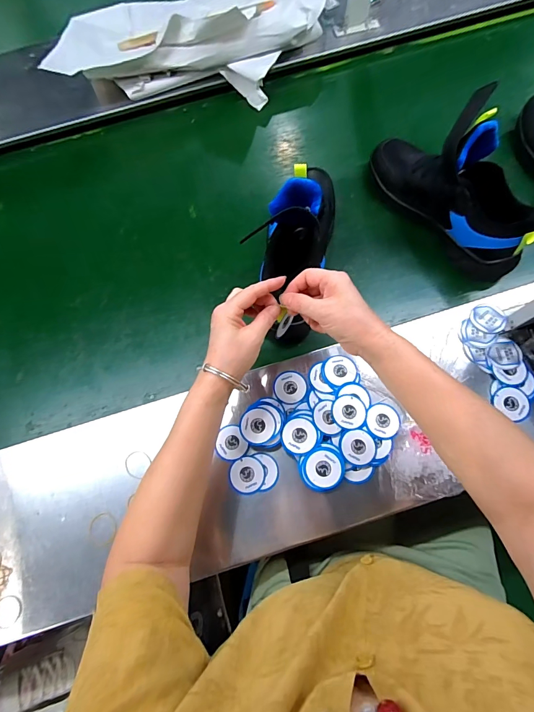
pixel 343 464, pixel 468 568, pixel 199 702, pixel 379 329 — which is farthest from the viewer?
pixel 468 568

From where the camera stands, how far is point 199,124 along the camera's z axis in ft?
2.166

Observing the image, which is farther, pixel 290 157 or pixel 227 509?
pixel 290 157

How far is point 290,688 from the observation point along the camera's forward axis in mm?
228

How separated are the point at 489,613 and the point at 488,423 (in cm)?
14.6

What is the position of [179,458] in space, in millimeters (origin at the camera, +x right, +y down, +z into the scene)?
(-89, 104, 355)

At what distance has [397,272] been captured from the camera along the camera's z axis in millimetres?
577

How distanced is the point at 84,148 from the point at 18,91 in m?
0.182

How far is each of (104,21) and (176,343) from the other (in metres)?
0.591

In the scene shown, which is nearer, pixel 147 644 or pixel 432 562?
pixel 147 644

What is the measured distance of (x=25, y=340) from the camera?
0.558 metres

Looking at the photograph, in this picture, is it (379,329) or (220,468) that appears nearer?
(379,329)

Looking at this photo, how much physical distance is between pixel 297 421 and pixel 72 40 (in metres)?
0.733

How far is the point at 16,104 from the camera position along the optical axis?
69.6 cm

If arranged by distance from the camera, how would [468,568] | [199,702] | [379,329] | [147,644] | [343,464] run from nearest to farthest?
[199,702] → [147,644] → [379,329] → [343,464] → [468,568]

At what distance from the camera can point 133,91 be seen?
624 millimetres

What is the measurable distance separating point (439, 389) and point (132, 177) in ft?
2.080

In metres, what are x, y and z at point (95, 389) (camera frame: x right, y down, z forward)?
(-0.264, 0.051, 0.539)

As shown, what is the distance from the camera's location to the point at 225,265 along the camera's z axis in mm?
585

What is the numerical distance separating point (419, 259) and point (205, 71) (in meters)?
0.506

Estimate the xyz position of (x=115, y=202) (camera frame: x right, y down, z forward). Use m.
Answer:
(-0.275, -0.279, 0.634)

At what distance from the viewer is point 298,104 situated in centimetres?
67.7

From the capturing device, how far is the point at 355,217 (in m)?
0.612
